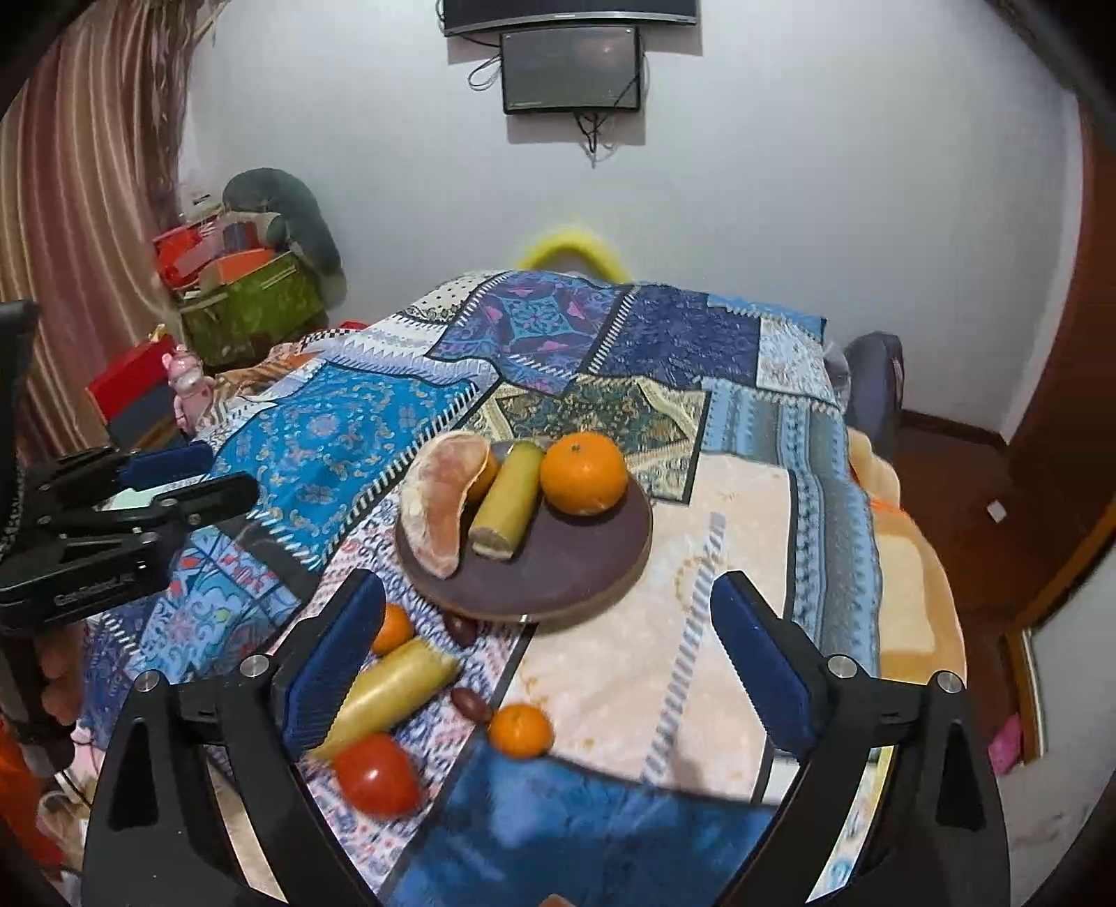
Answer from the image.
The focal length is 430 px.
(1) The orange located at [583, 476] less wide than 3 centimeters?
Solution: No.
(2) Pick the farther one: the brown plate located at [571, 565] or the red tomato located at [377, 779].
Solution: brown plate
